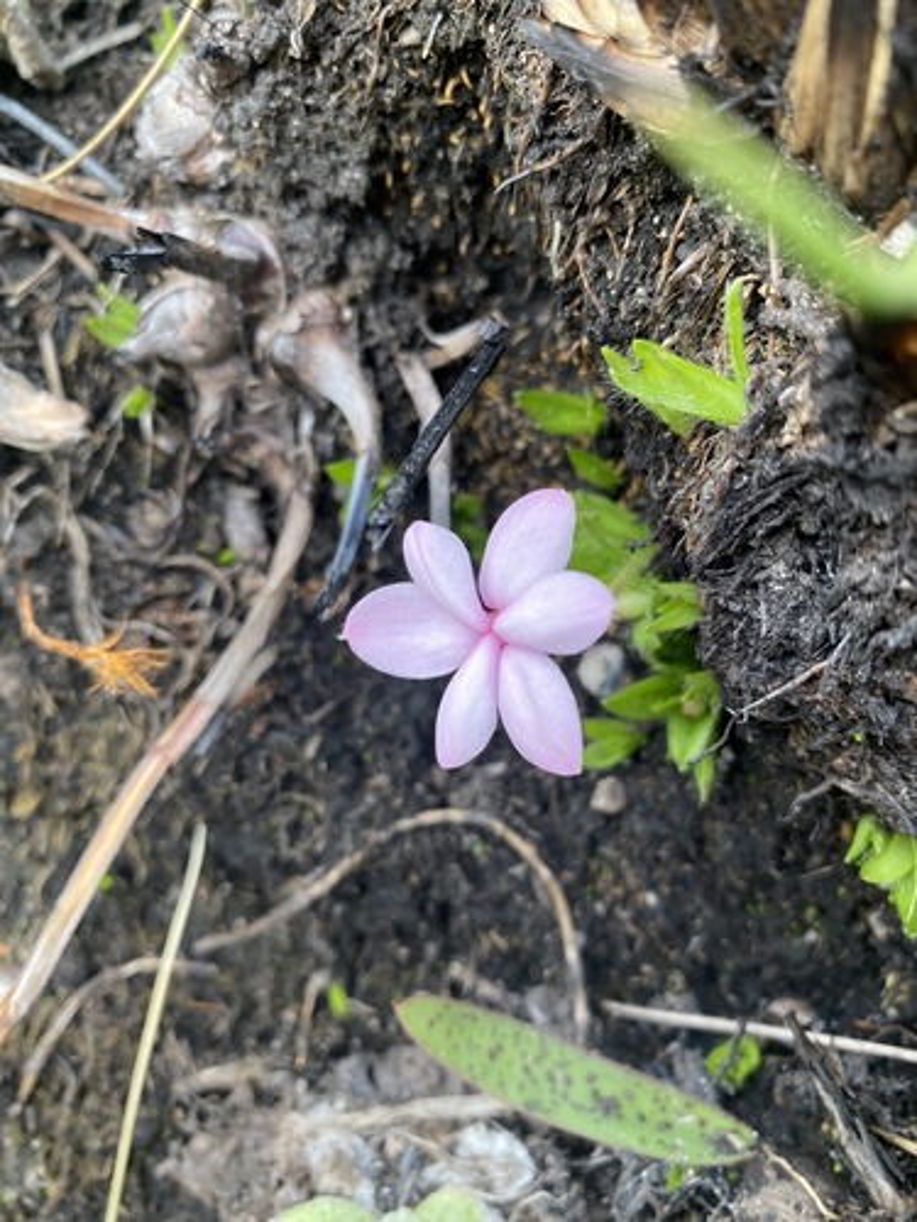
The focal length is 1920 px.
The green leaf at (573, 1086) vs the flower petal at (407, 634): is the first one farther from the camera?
yes
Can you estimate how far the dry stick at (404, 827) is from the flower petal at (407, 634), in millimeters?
It comes to 54 mm.
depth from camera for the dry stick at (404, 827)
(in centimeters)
Roughly 22.4 cm from the viewpoint.
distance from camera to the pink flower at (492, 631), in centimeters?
Around 17.6 cm.
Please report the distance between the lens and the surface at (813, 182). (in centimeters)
It's about 15.7 cm away.
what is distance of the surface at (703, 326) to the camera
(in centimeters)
17.6 cm or so.
